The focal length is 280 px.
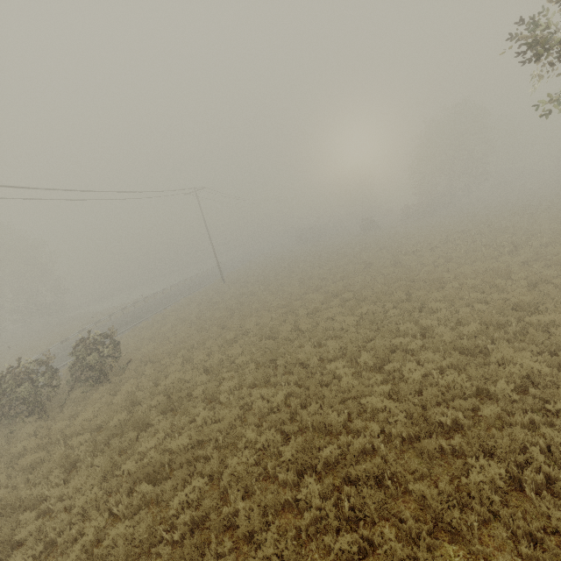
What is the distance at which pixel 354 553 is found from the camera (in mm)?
4742

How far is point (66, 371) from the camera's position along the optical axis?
56.0 ft

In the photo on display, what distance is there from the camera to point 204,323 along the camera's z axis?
2064cm

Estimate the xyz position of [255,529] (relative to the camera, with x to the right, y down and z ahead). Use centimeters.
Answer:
(-46, 456, 515)

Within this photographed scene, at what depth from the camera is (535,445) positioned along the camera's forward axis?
550cm

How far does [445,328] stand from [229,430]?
8.43 meters

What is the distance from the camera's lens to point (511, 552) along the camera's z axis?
13.9 feet

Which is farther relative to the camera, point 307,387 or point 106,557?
point 307,387

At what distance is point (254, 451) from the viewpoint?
22.8 ft

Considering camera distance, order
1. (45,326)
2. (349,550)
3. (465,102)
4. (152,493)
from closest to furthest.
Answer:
(349,550), (152,493), (465,102), (45,326)

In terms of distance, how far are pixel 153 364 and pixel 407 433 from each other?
1260cm

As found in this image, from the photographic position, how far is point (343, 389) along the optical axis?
28.1 feet

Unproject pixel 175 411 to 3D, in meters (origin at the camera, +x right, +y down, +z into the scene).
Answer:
(-3.96, 4.96, 10.61)

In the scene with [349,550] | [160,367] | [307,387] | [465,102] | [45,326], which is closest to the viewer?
[349,550]

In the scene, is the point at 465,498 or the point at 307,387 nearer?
the point at 465,498

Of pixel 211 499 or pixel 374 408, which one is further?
pixel 374 408

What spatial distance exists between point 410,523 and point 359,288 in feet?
48.0

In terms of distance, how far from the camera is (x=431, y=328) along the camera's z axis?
10.5 m

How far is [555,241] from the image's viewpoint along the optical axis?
15523 mm
